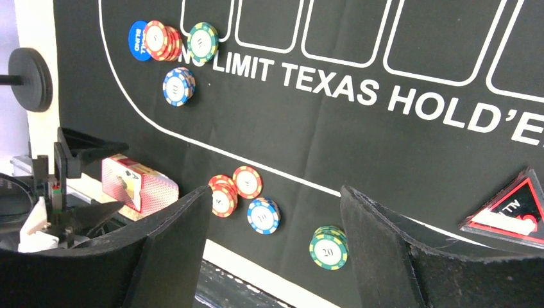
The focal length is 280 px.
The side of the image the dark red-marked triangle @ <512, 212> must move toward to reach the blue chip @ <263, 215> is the left.
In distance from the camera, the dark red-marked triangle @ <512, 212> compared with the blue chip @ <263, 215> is closer.
